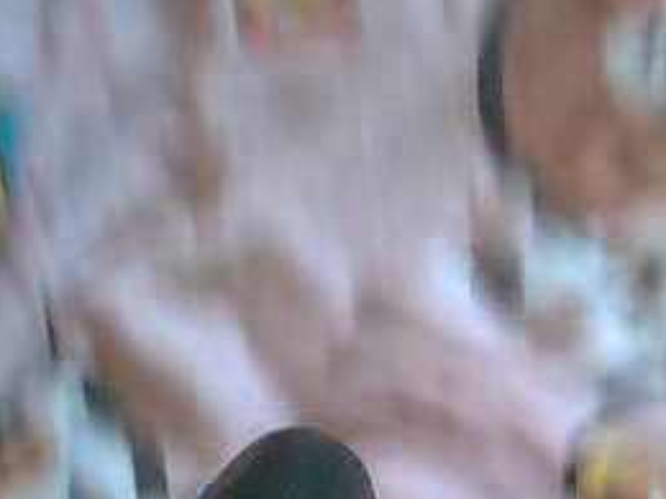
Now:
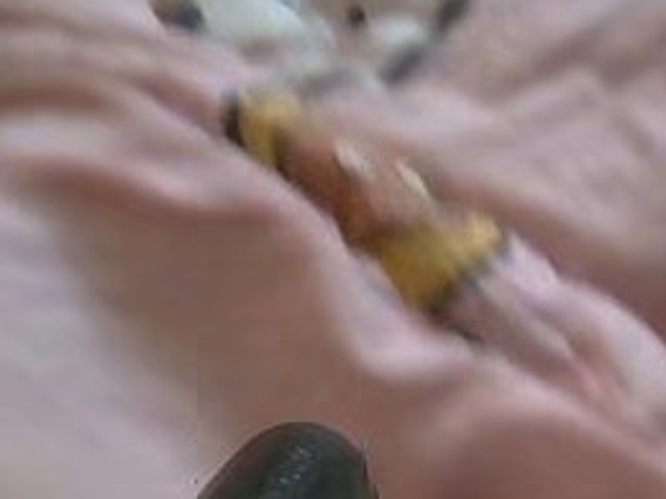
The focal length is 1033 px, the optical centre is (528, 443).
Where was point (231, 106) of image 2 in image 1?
[570, 466]
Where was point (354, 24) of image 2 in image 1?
[647, 285]
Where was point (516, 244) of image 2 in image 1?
out of view
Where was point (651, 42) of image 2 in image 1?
out of view
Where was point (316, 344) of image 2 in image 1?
out of view
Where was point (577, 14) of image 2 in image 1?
out of view
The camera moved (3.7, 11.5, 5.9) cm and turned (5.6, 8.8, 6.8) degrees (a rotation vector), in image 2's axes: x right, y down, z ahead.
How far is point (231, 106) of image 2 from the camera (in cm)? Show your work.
Same point in image 1: (570, 466)
Lens distortion: small
Without the rotation = (570, 466) rotated by (-5.6, -8.8, -6.8) degrees = (419, 572)
Parallax in y = 572 − 106 = 466 px
Pixels from centre = 572 − 443 = 129 px
Depth = (focal length × move down − pixels from centre × move ahead) / parallax = (1033 × 11.5 − 129 × 5.9) / 466 = (11879.5 − 761.1) / 466 = 11118.4 / 466 = 23.9 cm
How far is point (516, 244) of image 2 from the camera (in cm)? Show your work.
Same point in image 1: out of view, so can't triangulate
Depth ≈ 24.5 cm
